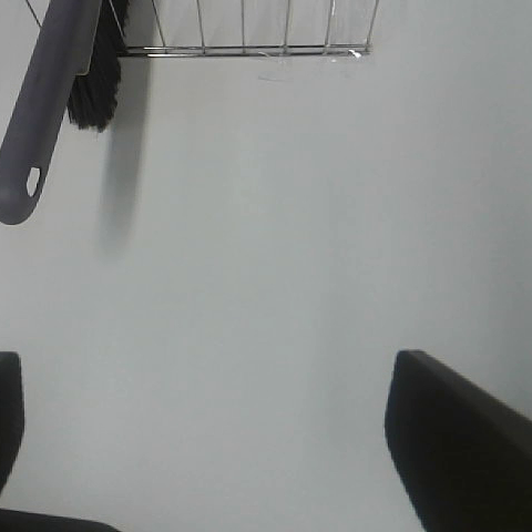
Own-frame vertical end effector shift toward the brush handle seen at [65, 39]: up
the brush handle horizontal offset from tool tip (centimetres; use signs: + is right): -9
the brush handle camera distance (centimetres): 40
